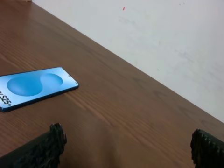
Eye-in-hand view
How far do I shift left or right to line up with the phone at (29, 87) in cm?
18.5 centimeters left
